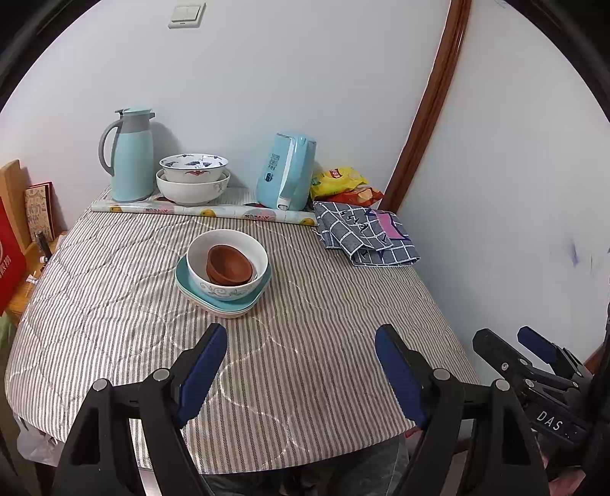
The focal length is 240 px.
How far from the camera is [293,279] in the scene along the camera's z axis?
443mm

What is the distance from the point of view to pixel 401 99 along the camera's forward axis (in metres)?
0.59

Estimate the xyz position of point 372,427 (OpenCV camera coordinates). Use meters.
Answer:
(0.099, 0.227, 0.261)

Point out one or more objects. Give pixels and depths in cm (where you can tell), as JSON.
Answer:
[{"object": "paler plate", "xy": [229, 314], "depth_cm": 31.4}, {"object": "white bowl", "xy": [227, 263], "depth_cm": 34.7}, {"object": "teal plate", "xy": [248, 299], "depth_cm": 33.3}, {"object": "kettle", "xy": [286, 172], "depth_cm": 53.3}, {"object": "jug", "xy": [130, 157], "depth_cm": 40.5}, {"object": "folded cloth", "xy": [366, 237]}]

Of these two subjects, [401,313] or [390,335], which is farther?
[401,313]

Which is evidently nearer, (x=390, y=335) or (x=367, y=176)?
(x=390, y=335)

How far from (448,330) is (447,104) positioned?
0.71m

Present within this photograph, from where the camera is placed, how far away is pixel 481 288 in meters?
0.49

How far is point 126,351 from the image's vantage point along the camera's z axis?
0.24m

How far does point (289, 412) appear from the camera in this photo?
0.26 m

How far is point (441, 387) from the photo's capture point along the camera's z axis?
0.07m

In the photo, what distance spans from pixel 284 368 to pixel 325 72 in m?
0.73

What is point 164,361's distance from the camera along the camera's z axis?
0.25m

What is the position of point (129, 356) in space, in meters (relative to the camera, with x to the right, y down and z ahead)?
(-0.233, 0.123, 0.237)

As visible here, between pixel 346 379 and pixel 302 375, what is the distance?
0.225 feet

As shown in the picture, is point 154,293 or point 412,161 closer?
point 154,293

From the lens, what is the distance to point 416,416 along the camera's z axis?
2.51 inches

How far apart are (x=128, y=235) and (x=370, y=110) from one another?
2.499 feet
